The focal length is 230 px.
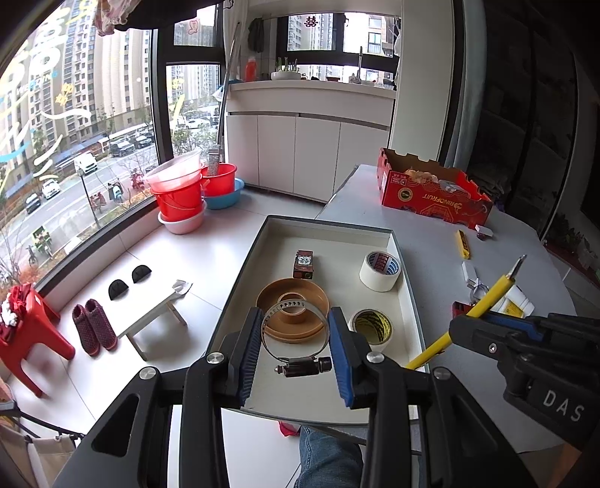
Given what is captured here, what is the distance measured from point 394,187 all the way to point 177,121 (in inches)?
58.92

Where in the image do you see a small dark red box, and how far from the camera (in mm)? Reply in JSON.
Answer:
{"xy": [303, 264], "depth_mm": 295}

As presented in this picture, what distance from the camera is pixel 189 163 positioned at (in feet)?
3.63

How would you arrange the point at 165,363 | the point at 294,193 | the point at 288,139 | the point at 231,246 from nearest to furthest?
the point at 165,363
the point at 231,246
the point at 288,139
the point at 294,193

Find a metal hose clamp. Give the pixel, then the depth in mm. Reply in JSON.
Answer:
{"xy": [303, 366], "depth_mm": 110}

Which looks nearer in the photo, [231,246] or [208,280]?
[208,280]

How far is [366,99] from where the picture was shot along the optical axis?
996 mm

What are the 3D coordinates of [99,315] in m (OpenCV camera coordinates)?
(-0.803, 0.245, 0.676)

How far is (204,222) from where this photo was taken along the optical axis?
4.620 ft

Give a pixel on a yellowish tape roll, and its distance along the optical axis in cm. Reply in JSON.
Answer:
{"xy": [371, 326], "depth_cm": 24.0}

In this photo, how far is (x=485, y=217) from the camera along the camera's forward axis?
42.2cm

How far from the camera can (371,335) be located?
23.3 cm

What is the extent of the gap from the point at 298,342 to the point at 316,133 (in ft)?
4.34

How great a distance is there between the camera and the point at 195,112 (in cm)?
132.8

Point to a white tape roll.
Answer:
(380, 270)

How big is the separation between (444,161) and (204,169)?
5.049ft

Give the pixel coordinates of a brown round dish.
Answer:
(274, 296)

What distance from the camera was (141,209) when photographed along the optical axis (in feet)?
3.93

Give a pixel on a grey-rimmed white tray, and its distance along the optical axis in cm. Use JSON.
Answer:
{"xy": [244, 270], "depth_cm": 27.2}

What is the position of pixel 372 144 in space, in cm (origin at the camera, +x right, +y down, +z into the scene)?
(44.2, -63.2, 114.3)

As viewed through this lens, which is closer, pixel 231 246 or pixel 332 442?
pixel 332 442

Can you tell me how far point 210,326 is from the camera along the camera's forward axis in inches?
33.20

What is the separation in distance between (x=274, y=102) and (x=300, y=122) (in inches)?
8.83
